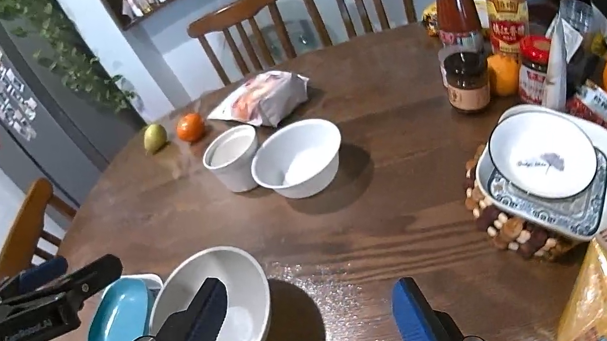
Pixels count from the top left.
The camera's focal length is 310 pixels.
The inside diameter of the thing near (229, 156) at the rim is 8 cm.
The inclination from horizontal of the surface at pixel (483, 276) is 0 degrees.
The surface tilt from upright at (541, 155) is 85 degrees.
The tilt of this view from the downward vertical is 51 degrees.
